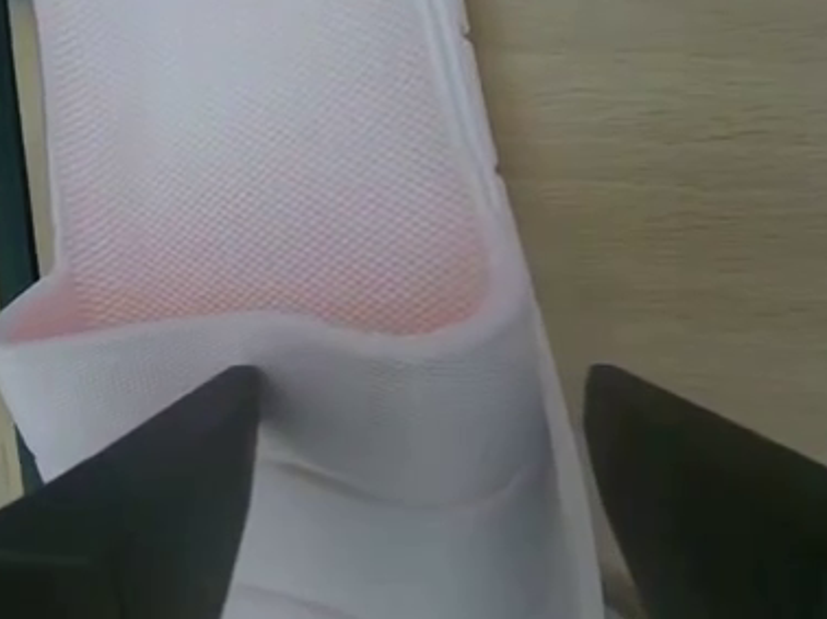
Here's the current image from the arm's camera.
The end effector points straight at the strap at 370,416 after shifting 0.009 m to the left and 0.008 m down.
To point right at the pale pink slide at 239,110, I need to shift 0.034 m to the left and 0.037 m up.
The approach-axis offset between the TCP and the pale pink slide at 239,110 is 0.037 m.
